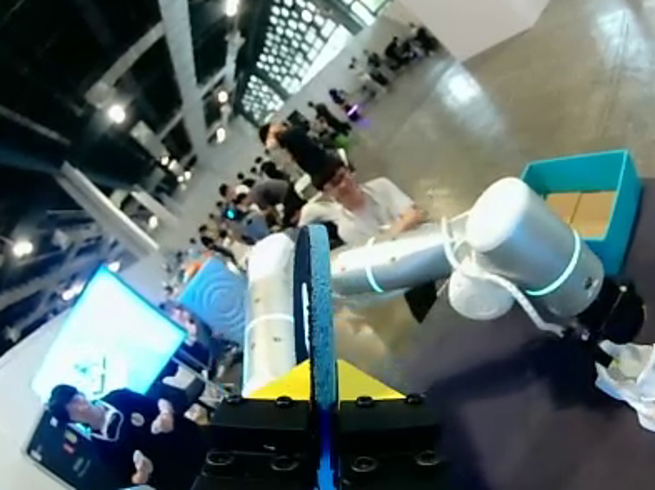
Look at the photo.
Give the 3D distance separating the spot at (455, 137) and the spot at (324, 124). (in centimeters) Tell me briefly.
Estimated: 384 centimetres.
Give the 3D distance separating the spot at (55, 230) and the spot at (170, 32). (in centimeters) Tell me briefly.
Estimated: 454 centimetres.
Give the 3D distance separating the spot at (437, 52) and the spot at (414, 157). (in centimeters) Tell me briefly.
Estimated: 380 centimetres.
